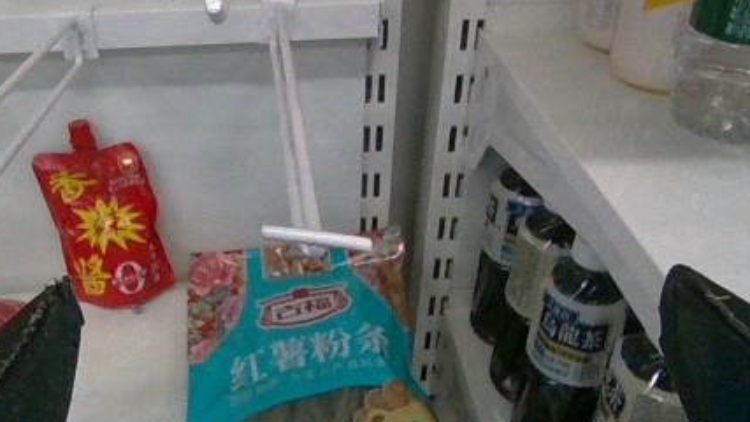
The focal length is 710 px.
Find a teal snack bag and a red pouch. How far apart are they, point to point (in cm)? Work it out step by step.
Teal snack bag: pixel (331, 419), depth ≈ 47.4 cm
Red pouch: pixel (102, 224), depth ≈ 60.9 cm
Gap across the image ≈ 22.4 cm
Depth gap = 60.9 − 47.4 = 13.5 cm
Straight-line distance = √(gap across the image² + depth gap²) = √(22.4² + 13.5²) = 26.2 cm
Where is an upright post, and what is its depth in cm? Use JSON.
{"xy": [459, 67], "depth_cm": 59.3}
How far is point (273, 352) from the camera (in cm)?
54.2
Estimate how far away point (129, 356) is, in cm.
59.1
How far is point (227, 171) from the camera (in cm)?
62.0
